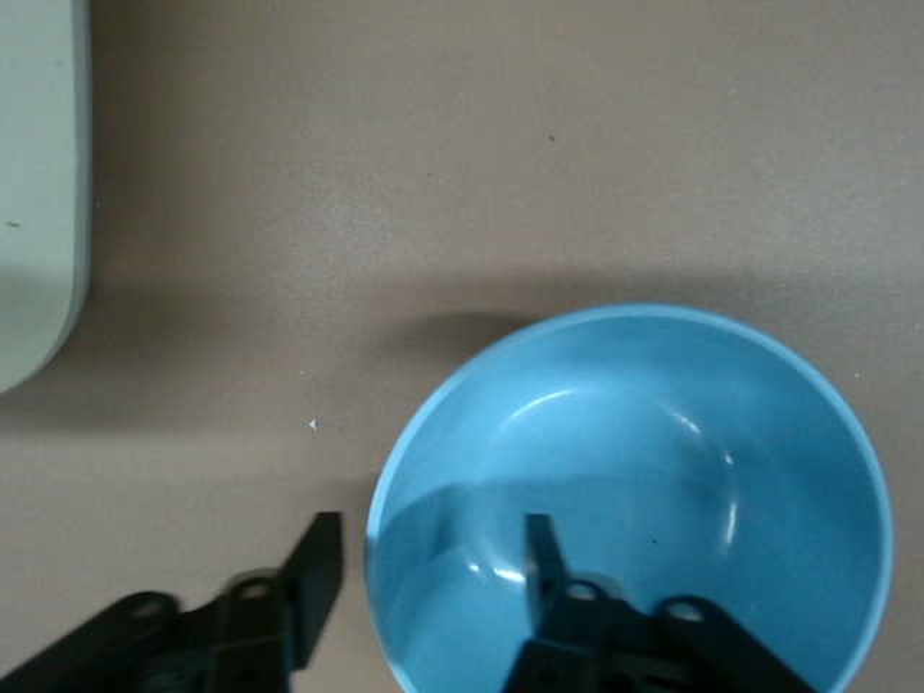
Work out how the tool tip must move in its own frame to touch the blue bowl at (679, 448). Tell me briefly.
Shift 0.08 m right, 0.03 m up and 0.02 m forward.
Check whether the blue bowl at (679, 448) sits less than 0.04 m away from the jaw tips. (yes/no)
no
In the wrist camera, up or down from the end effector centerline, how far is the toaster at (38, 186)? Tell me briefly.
0.11 m up relative to the gripper axis.
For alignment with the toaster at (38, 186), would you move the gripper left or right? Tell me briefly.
Hmm, left.
